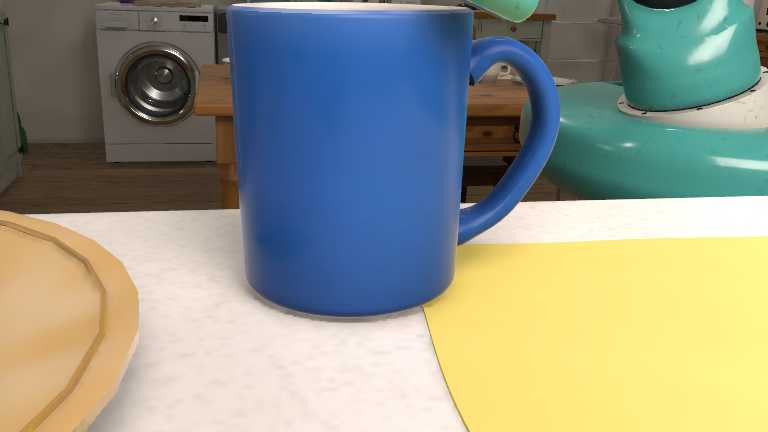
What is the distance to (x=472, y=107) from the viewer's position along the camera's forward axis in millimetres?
1721

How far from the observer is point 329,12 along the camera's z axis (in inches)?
7.87

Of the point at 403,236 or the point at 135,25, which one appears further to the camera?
the point at 135,25

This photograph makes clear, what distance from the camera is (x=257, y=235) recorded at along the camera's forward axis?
234 mm

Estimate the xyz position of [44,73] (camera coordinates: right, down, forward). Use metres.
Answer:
(-2.029, -0.852, 4.338)

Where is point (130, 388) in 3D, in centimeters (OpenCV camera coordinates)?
(-6.7, 4.5, 19.1)

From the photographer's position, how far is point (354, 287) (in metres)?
0.226

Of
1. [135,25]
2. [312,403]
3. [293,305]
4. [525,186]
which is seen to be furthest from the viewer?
[135,25]

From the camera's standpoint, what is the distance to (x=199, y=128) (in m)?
4.057

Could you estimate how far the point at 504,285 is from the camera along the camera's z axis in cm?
26.4

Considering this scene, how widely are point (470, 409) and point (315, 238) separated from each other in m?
0.071

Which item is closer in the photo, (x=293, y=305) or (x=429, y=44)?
(x=429, y=44)

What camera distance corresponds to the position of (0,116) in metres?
3.327

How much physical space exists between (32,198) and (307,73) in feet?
11.659

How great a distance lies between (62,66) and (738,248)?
4.628m

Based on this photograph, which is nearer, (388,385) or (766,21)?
(388,385)

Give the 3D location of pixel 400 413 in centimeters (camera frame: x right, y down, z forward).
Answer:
(0.4, 5.0, 18.5)

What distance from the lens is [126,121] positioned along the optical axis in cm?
396.4

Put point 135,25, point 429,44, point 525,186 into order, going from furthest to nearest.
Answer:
point 135,25, point 525,186, point 429,44

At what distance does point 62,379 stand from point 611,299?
0.179 metres

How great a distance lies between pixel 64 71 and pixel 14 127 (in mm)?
917

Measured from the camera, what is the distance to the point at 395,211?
221 mm

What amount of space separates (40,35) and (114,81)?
0.796 metres
